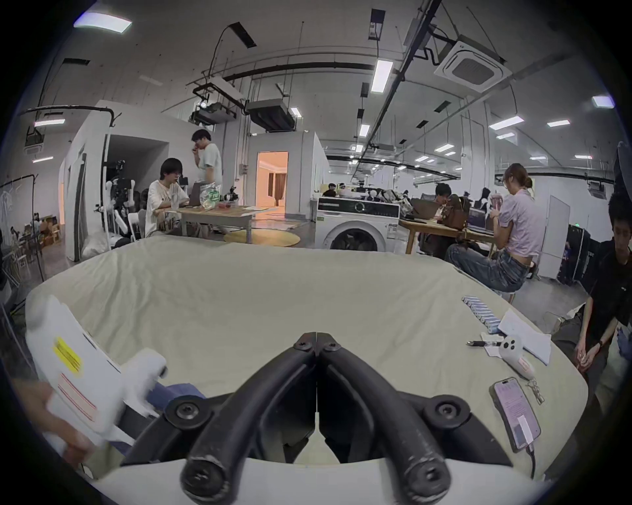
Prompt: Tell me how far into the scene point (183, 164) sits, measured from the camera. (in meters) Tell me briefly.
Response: The distance between the lens and point (183, 164) is 3.898 m.

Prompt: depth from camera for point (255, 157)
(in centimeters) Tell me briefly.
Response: The distance from the camera to point (255, 157) is 573.3 cm.

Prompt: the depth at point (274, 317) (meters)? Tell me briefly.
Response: In this image, the depth of point (274, 317) is roughly 0.408 m.

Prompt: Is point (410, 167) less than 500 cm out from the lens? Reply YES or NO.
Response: NO

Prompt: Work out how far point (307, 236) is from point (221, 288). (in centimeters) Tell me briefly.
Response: A string stretched from point (307, 236) to point (221, 288) would measure 365.6 cm.

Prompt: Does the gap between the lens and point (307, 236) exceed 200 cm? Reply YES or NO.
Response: YES

